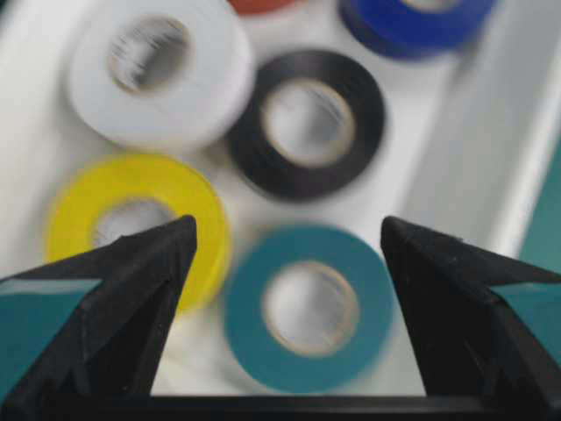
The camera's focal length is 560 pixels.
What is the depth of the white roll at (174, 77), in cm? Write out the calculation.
Physical size ≈ 8.3 cm
Edge pixels: (68, 77), (254, 77)
Size in pixels = 254 - 68 = 186 px
Distance from the camera = focal length · physical size / size in pixels = 560 · 8.3 / 186 = 25.0 cm
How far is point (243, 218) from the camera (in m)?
0.25
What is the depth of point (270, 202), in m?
0.25
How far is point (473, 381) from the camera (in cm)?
11.8
